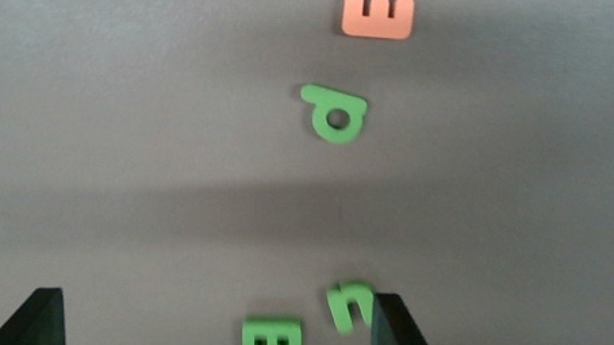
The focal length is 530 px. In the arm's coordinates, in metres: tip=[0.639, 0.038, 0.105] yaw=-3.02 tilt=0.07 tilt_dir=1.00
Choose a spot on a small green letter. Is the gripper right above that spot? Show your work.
Small green letter: at (269, 340)
Spot straight below the gripper: (241, 210)
Offset right in the picture ≈ 0.014 m
Offset up in the picture ≈ -0.070 m
Picture right, in the arm's axes = (cos(yaw), sin(yaw)) = (cos(-3.02), sin(-3.02)) = (-0.993, -0.121)
Picture up, in the arm's axes = (-sin(yaw), cos(yaw)) = (0.121, -0.993)
Move = offset right · picture right + offset up · picture up = 0.014 · (-0.993, -0.121) + (-0.070) · (0.121, -0.993) = (-0.022, 0.068) m
Goal = tip + move = (0.639, 0.038) + (-0.022, 0.068) = (0.617, 0.106) m
Length of the move = √((-0.022)² + 0.068²) = 0.071 m
Lined up (within 0.02 m)? 0.071 ≥ 0.02, so no
